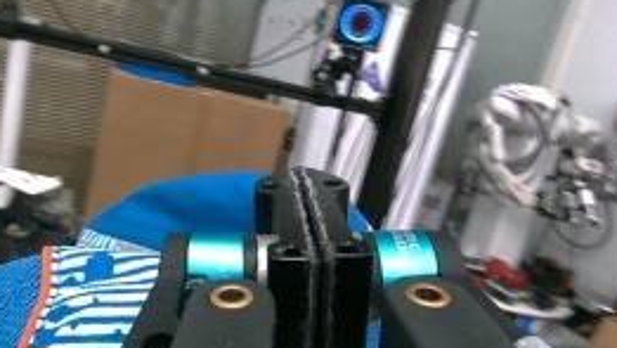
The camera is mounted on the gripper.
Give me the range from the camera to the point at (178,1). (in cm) 247.7 cm.
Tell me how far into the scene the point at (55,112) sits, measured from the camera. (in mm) 2354 mm.
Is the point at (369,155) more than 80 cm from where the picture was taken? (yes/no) Yes.
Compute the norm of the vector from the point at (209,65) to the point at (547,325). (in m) 2.599 m.
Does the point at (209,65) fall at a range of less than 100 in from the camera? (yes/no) Yes.
